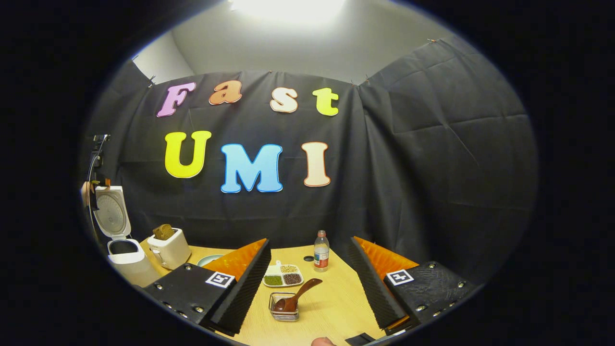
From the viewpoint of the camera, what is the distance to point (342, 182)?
93.3 cm

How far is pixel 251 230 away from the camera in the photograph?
0.752 m

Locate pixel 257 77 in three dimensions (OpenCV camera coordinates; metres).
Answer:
(-0.370, -0.811, 0.856)

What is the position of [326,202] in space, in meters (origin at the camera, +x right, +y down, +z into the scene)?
(0.107, 0.179, 0.888)

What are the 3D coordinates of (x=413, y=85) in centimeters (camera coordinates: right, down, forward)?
(63.6, -61.7, 60.1)

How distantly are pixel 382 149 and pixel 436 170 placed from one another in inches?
15.84

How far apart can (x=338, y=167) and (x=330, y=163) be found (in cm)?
5.7

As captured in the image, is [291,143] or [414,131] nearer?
[414,131]

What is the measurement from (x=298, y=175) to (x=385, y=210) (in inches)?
20.92

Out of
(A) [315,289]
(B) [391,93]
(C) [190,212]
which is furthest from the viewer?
(B) [391,93]

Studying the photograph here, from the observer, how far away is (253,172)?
790 millimetres

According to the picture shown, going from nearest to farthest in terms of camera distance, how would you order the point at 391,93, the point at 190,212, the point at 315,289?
1. the point at 315,289
2. the point at 190,212
3. the point at 391,93

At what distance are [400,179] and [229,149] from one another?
0.958 meters

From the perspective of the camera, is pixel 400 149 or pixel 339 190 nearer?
pixel 400 149

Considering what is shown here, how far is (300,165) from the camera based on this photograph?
0.878m

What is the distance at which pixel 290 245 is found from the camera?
2.636ft

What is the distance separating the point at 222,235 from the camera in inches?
27.52

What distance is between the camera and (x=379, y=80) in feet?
2.933

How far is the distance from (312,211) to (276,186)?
0.262 m

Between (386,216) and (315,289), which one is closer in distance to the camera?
(315,289)

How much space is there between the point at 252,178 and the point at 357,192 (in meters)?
0.611

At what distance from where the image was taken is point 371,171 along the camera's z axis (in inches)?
35.27

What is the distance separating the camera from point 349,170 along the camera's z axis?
932 mm
